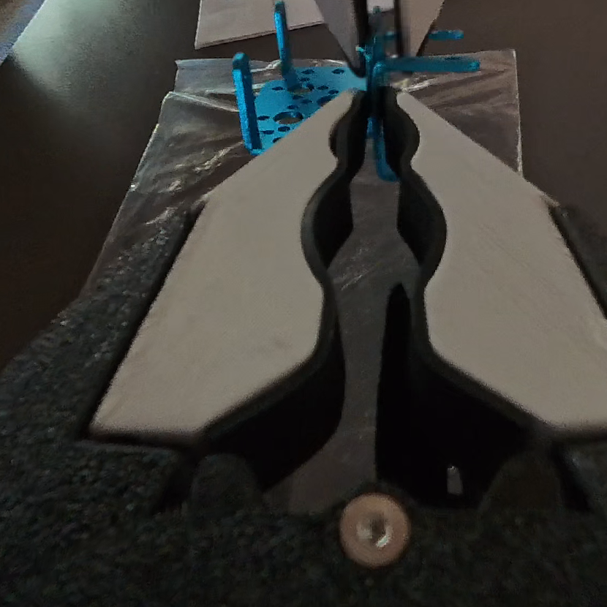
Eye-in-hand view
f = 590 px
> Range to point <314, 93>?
163 mm.
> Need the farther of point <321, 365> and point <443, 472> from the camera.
Point <443, 472>.
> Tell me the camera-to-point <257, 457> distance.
77 mm.
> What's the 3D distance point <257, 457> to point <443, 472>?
130 mm.
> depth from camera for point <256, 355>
77 mm.
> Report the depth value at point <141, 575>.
58 mm.
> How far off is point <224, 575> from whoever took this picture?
57 mm.
